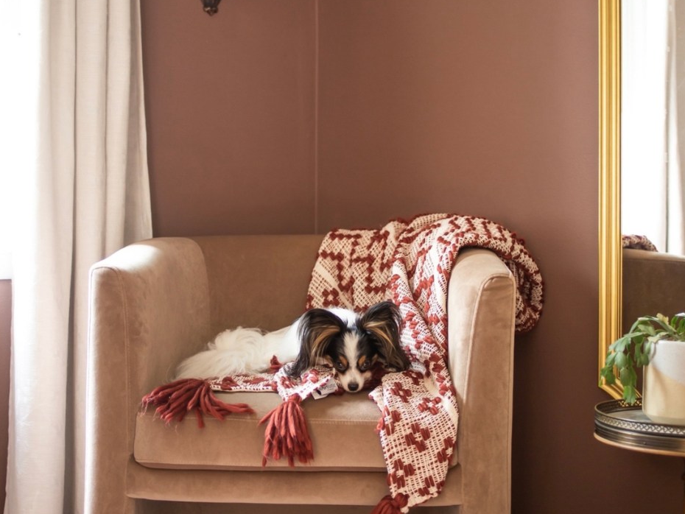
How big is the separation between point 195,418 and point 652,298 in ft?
4.30

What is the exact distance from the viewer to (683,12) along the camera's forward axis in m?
2.01

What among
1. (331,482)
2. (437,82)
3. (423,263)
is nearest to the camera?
(331,482)

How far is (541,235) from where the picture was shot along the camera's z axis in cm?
244

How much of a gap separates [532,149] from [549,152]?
0.22 feet

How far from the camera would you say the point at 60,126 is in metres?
2.54

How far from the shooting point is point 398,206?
294 cm

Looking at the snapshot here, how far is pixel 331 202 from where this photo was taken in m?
3.18

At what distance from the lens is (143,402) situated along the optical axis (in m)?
1.89

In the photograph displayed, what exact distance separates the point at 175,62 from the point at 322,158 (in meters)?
0.74

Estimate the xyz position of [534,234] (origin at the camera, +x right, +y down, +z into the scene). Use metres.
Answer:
(0.64, -0.08, 2.46)

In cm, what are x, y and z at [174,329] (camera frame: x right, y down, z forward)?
(-51, 22, 223)

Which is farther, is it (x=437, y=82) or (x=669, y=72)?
(x=437, y=82)

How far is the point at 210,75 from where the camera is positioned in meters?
2.98

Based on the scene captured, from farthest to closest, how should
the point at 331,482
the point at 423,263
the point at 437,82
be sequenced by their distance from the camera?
1. the point at 437,82
2. the point at 423,263
3. the point at 331,482

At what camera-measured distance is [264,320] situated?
2691 millimetres

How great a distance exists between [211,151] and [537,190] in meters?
1.32

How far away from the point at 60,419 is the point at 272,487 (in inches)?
39.2

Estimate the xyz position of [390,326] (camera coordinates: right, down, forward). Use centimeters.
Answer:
(14, 21, 219)

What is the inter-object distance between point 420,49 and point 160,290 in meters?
1.40

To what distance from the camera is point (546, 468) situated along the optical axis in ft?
8.01

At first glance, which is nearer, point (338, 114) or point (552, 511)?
point (552, 511)
